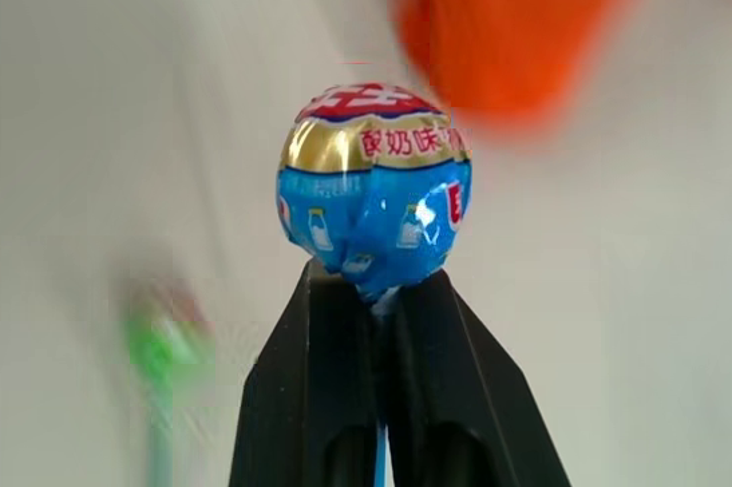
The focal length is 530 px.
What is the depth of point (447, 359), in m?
0.065
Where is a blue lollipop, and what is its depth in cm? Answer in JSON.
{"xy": [375, 189], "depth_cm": 6.7}
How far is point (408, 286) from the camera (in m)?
0.075
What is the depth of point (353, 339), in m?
0.067
